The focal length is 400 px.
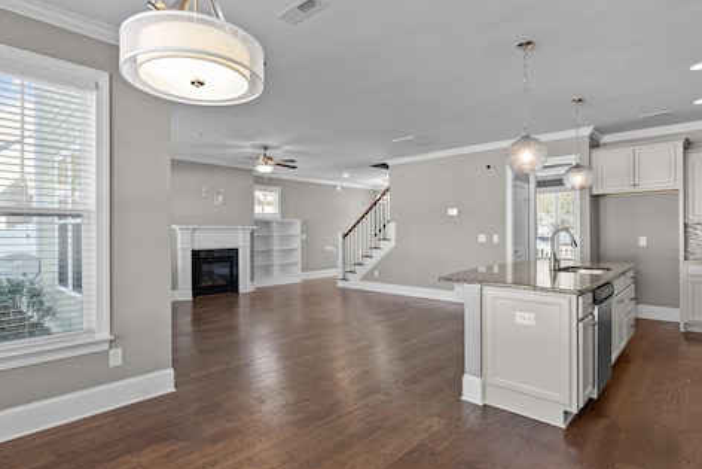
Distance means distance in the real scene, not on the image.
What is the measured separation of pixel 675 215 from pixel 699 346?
190 centimetres

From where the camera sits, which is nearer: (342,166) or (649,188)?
(649,188)

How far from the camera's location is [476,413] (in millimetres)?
2874

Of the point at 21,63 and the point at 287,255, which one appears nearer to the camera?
the point at 21,63

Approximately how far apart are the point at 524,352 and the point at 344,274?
641cm

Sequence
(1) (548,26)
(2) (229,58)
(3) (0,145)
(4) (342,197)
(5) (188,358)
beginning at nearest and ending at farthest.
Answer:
1. (2) (229,58)
2. (3) (0,145)
3. (1) (548,26)
4. (5) (188,358)
5. (4) (342,197)

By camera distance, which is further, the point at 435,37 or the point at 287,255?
the point at 287,255

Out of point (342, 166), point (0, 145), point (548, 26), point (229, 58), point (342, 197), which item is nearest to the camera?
point (229, 58)

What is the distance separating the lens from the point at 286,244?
10212 millimetres

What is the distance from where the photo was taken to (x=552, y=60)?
343cm

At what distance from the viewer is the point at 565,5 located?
261 cm

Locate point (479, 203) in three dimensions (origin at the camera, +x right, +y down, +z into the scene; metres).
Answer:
(2.18, -0.53, 6.83)

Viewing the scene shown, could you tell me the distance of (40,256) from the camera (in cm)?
260

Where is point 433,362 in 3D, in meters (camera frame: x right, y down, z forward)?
(0.80, 1.25, 3.94)

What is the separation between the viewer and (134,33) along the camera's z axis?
1222 millimetres

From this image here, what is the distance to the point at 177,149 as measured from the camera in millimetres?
6883

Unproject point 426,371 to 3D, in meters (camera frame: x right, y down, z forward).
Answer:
(0.69, 1.25, 3.69)

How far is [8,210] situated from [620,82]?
16.9 feet

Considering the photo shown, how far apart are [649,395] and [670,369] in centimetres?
81

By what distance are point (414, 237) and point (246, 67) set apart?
6.75 meters

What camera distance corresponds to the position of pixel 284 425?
2.68m

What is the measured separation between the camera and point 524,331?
2.85 m

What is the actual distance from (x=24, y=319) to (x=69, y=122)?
132 cm
